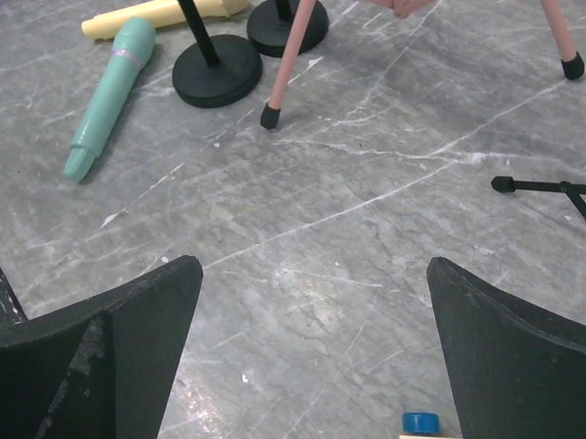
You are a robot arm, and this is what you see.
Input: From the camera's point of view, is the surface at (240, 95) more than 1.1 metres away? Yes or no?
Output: No.
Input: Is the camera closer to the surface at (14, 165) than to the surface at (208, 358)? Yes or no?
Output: No.
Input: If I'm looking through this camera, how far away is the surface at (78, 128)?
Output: The surface at (78, 128) lies at roughly 0.476 metres from the camera.
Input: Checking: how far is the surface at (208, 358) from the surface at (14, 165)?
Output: The distance separating the surface at (208, 358) and the surface at (14, 165) is roughly 0.359 metres.
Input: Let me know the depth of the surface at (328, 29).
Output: The depth of the surface at (328, 29) is 0.519 metres.
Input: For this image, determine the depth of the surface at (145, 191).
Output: The surface at (145, 191) appears at a camera distance of 0.452 metres.
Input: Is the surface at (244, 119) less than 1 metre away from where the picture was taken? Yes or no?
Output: Yes.
